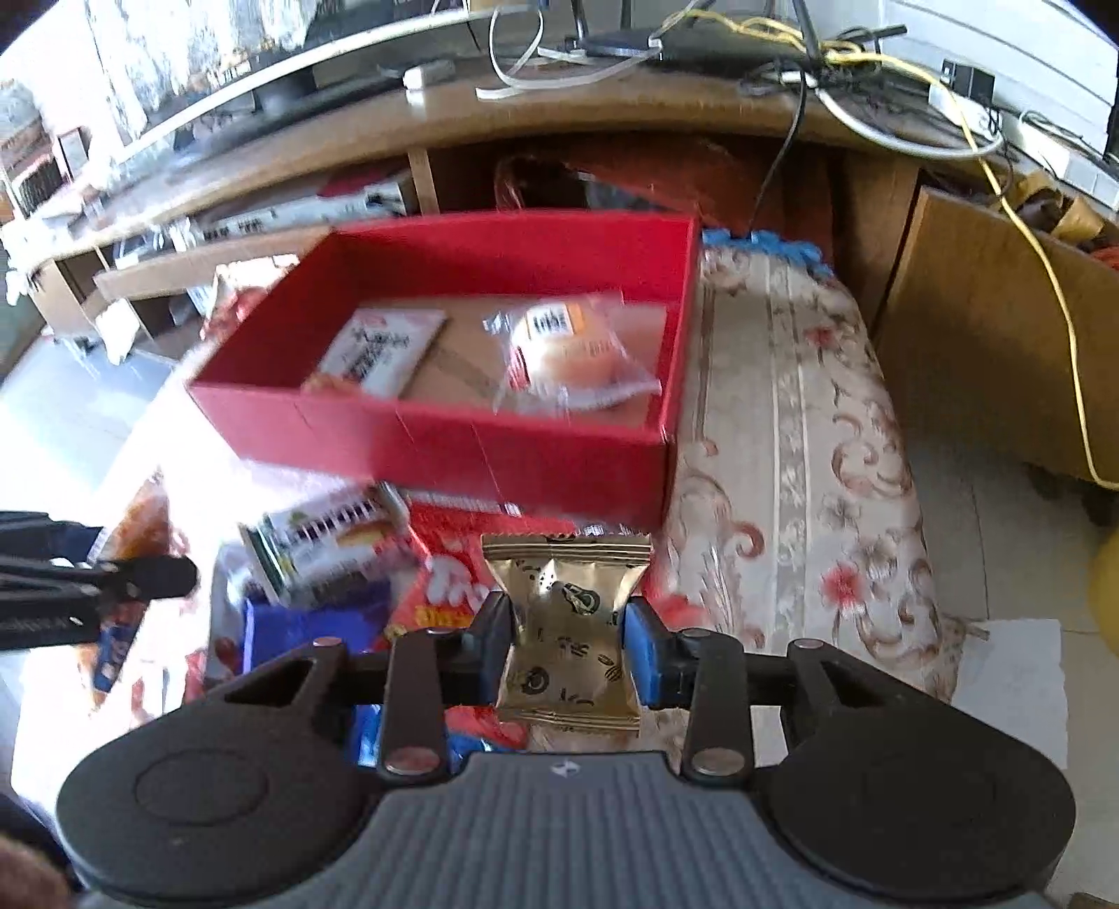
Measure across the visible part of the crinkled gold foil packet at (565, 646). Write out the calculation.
Actual span ≈ 5.4 cm
Opposite edges: (565, 536), (565, 732)
Span in pixels = 732 - 536 = 196 px
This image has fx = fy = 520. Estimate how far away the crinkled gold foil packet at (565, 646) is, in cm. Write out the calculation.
Distance from the camera = focal length · actual span / span in pixels = 520 · 5.4 / 196 = 14.3 cm
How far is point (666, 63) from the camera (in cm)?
34.6
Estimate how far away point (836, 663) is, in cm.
7.8
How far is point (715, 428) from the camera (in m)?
0.274
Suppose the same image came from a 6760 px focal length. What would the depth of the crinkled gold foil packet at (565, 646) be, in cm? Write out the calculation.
Distance from the camera = focal length · actual span / span in pixels = 6760 · 5.4 / 196 = 186.2 cm
